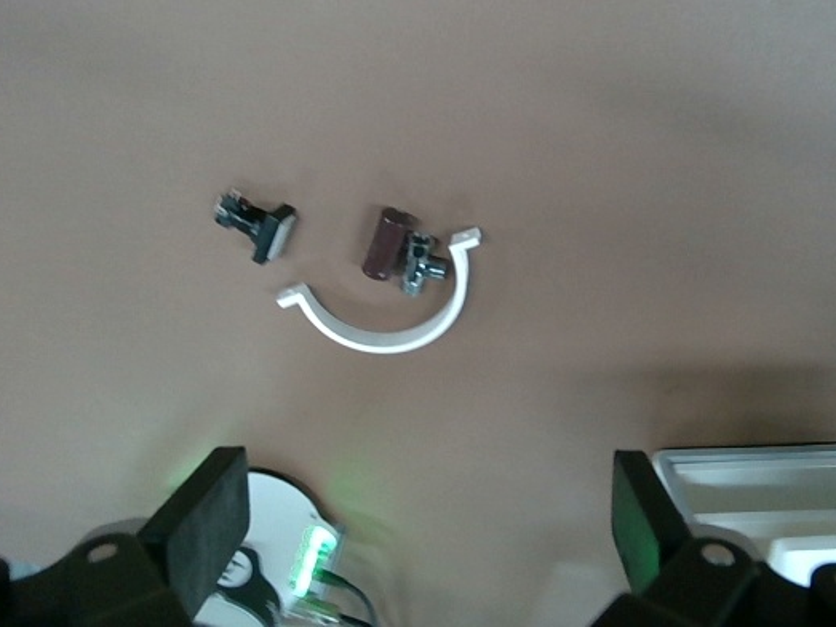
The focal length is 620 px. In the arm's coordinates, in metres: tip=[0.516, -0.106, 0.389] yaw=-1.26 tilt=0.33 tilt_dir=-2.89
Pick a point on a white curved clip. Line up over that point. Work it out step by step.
White curved clip: at (384, 343)
Going straight down, the gripper lands at: (462, 136)
Gap right in the picture ≈ -0.080 m
Gap up in the picture ≈ -0.197 m
Picture right, in the arm's axes = (cos(yaw), sin(yaw)) = (cos(-1.26), sin(-1.26)) = (0.306, -0.952)
Picture up, in the arm's axes = (-sin(yaw), cos(yaw)) = (0.952, 0.306)
Move = gap right * picture right + gap up * picture up = -0.080 * (0.306, -0.952) + (-0.197) * (0.952, 0.306) = (-0.212, 0.016) m
New position = tip + move = (0.516, -0.106) + (-0.212, 0.016) = (0.304, -0.090) m
Distance to move = sqrt((-0.212)^2 + 0.016^2) = 0.213 m
Already lined up (within 0.02 m)? 0.213 >= 0.02, so no
